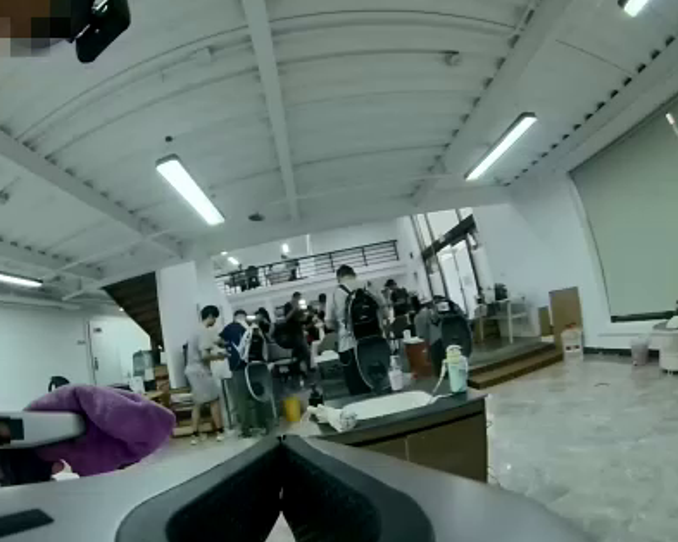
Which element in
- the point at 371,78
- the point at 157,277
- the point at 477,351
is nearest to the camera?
the point at 371,78

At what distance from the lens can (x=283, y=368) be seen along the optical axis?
3.95 m

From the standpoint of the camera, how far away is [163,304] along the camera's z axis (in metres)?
3.50

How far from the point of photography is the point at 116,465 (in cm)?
15.4

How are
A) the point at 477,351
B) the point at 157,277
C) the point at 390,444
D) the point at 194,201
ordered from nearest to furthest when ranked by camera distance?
1. the point at 390,444
2. the point at 194,201
3. the point at 157,277
4. the point at 477,351

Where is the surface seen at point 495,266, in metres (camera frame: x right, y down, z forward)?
(3.055, -0.142, 4.941)

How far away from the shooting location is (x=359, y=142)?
257.6 cm

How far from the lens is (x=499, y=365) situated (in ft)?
11.26

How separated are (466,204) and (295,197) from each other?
2.86 meters

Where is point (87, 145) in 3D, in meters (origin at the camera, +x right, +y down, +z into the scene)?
(-1.826, -1.052, 1.362)

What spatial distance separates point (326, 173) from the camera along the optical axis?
2993mm

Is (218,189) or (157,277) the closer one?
(218,189)

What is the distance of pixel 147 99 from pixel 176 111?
0.764ft

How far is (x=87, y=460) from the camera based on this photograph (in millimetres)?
136

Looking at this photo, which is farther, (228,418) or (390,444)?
(228,418)

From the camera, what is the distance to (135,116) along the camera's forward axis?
54.71 inches

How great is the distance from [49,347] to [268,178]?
455.8cm

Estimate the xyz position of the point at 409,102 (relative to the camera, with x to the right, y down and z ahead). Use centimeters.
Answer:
(65.3, -146.1, 216.2)

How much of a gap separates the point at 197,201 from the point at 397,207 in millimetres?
2876

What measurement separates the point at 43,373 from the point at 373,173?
5.86 m

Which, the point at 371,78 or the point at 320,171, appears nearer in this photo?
the point at 371,78

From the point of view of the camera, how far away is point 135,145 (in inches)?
63.88

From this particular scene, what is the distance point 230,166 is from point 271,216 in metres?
1.32
